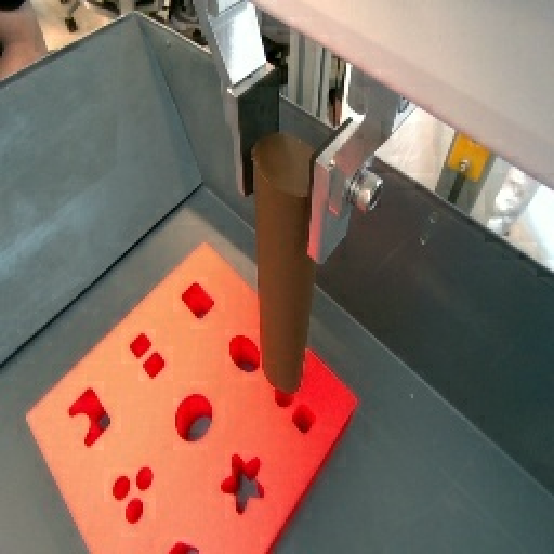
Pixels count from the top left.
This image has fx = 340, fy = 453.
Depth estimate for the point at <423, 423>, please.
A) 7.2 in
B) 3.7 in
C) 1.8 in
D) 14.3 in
D)
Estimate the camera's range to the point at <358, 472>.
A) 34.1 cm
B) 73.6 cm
A)
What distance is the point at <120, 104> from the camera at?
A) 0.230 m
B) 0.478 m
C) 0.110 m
B)
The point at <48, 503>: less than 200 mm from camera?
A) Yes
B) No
B)
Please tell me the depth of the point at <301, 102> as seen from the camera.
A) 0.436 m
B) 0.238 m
A)
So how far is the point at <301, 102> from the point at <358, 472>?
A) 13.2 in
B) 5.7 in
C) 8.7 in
A)
